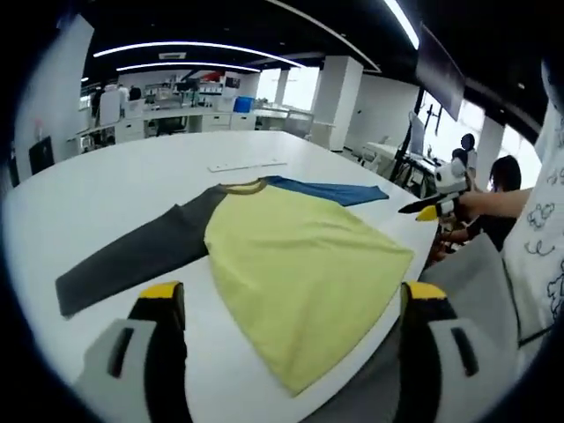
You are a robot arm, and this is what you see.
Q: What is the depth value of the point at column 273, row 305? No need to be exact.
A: 219 mm
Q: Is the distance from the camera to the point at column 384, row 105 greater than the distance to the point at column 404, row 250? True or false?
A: true
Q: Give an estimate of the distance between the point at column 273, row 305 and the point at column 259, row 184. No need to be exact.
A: 340 mm
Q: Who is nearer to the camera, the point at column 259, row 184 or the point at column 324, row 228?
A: the point at column 324, row 228
